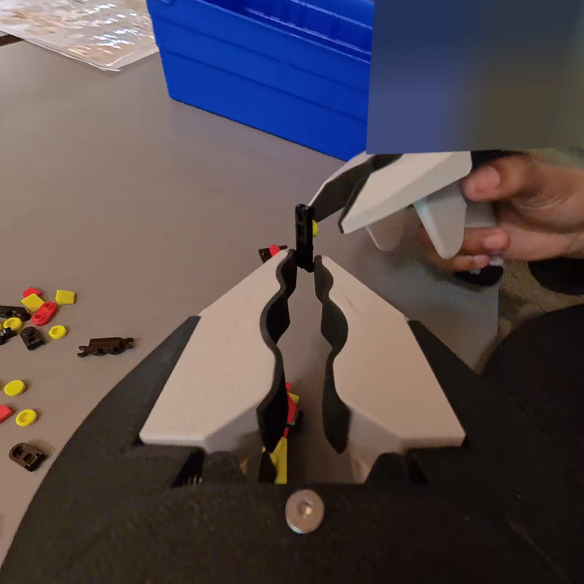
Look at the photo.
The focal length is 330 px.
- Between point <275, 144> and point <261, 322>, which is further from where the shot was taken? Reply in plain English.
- Probably point <275, 144>.
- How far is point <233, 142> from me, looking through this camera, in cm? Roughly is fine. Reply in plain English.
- The camera is 35 centimetres from point <233, 142>.
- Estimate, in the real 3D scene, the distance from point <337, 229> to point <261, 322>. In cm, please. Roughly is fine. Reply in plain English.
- ~22 centimetres
